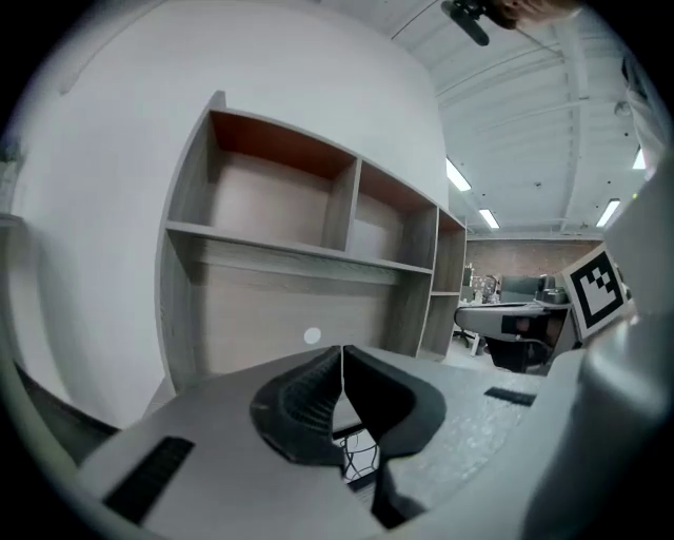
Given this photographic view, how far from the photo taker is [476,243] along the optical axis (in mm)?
3958

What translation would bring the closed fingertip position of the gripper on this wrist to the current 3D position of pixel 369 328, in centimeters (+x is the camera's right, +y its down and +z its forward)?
(9.6, 14.7, 40.2)

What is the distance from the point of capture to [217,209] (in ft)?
0.959

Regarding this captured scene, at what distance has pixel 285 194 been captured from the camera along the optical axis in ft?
1.184

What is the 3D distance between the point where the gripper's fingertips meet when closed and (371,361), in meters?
0.027

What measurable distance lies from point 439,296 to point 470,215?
391.5 centimetres

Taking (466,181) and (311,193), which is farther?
(466,181)

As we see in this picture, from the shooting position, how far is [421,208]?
483 millimetres

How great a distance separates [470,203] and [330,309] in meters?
3.933

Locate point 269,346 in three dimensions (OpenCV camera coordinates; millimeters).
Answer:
(-177, 198, 364)

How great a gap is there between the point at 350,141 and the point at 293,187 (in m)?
0.262

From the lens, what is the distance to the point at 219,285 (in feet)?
1.000

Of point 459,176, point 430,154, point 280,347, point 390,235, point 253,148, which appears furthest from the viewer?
point 459,176

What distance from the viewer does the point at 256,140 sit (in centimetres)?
25.5

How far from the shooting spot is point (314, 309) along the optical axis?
1.365ft

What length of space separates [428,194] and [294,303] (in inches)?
28.25

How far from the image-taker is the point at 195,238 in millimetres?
262

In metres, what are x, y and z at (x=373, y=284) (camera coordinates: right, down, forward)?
(0.112, 0.048, 0.499)

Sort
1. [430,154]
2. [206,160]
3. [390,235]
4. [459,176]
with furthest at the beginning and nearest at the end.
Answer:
[459,176] > [430,154] > [390,235] > [206,160]

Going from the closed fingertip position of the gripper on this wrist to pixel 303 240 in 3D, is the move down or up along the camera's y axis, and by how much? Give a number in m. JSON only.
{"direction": "up", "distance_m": 0.125}

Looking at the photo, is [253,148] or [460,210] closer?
[253,148]

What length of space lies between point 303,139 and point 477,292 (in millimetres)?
2875

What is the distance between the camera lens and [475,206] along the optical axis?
273.0 centimetres

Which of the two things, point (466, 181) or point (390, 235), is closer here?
point (390, 235)

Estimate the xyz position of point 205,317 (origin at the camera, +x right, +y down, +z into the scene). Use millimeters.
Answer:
(-301, 111, 292)

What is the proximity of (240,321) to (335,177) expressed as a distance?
1.416 ft

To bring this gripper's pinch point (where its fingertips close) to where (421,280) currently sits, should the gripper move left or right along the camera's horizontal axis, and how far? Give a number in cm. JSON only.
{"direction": "right", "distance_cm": 25.8}
